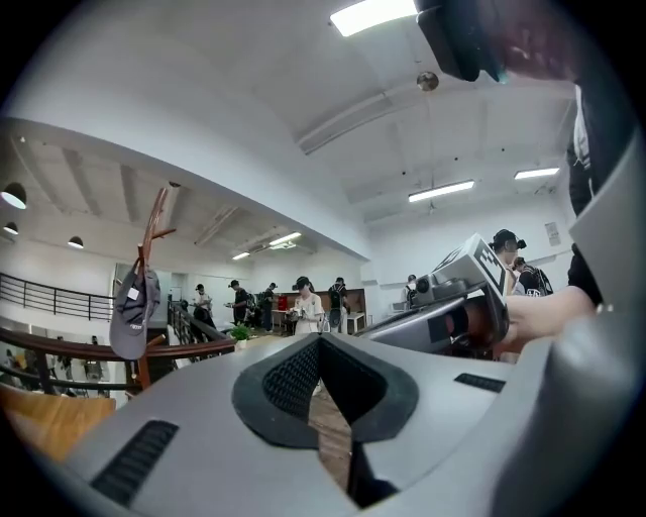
### Quick one: the surface at (x=242, y=335) or the surface at (x=428, y=137), which is farther out from the camera? Use a full sentence.
As for the surface at (x=428, y=137) and the surface at (x=242, y=335), the farther away is the surface at (x=428, y=137).

### Estimate the camera's range to the surface at (x=338, y=306). Use a full sentence.
From where the picture was taken, the surface at (x=338, y=306) is about 305 cm away.

### I'm wondering how far the surface at (x=242, y=335) is from the surface at (x=317, y=223). Use a full sentence.
A string stretched from the surface at (x=317, y=223) to the surface at (x=242, y=335) would measure 164 cm.

### I need to know: is the surface at (x=317, y=223) nearer the camera than the surface at (x=331, y=269) is?
yes

### How far is it from the surface at (x=239, y=334) over to the surface at (x=338, y=306)? Use a full sentence.
The estimated distance from the surface at (x=338, y=306) to the surface at (x=239, y=334) is 205 cm.

### Farther one, the surface at (x=194, y=248) or the surface at (x=239, y=334)? Use a full sentence.
Given the surface at (x=194, y=248) and the surface at (x=239, y=334), the farther one from the lens is the surface at (x=194, y=248).

